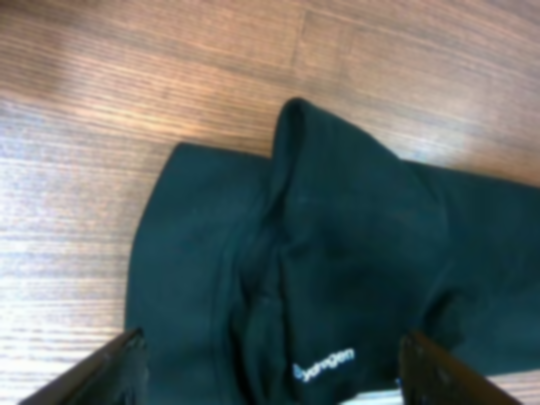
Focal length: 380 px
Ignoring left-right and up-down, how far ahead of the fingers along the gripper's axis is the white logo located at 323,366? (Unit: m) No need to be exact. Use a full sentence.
Along the tool axis, the white logo located at 323,366 sits beyond the tool tip by 0.12m.

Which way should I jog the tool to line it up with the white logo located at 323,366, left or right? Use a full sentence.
With respect to the fingers, the white logo located at 323,366 is located on the right.

